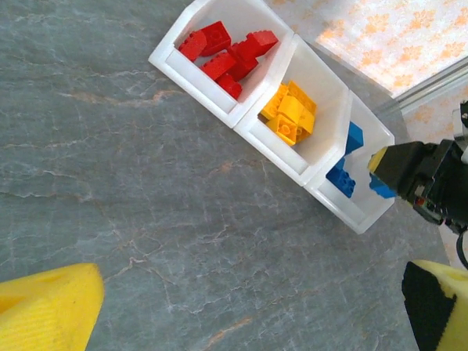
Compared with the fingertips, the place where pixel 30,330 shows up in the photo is lower.
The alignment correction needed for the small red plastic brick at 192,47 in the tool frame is 7.2cm left and 3.7cm up.
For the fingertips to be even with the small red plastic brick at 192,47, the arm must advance 32.2cm.
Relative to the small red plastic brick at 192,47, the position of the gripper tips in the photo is lower.
